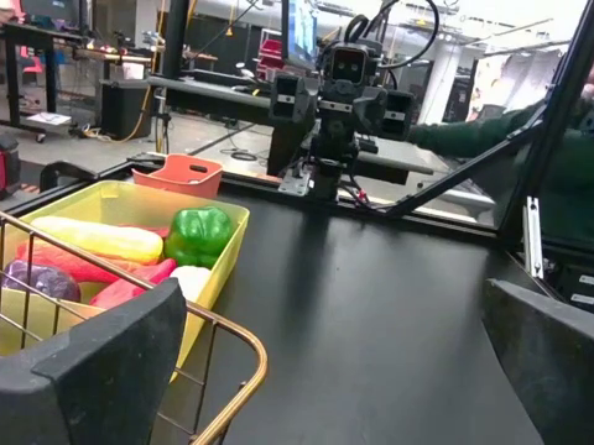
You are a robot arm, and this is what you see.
### Determine whether the point at (66, 153) or the point at (329, 314) is closer to the camera.
1. the point at (66, 153)
2. the point at (329, 314)
2.

### In this picture, how far from the camera is the point at (452, 94)?
1. 6.7 metres
2. 4.0 metres
3. 11.2 metres
2.

### In this picture, how far from the camera is the point at (1, 32)?
1. 3.5 metres
2. 7.5 metres
3. 1.6 metres
4. 16.2 metres
1.

